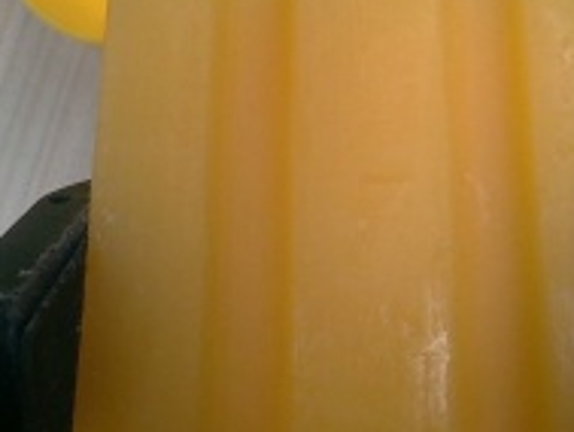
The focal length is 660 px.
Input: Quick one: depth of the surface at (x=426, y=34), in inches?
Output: Around 3.1 inches.
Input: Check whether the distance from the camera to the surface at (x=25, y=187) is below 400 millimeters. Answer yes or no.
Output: Yes.
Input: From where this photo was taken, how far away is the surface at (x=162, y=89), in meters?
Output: Around 0.080 meters.
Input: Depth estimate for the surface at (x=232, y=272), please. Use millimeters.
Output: Around 77 millimeters.
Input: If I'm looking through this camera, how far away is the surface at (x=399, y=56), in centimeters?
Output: Around 7.9 centimeters.
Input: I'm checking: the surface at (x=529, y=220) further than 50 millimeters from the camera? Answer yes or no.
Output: Yes.
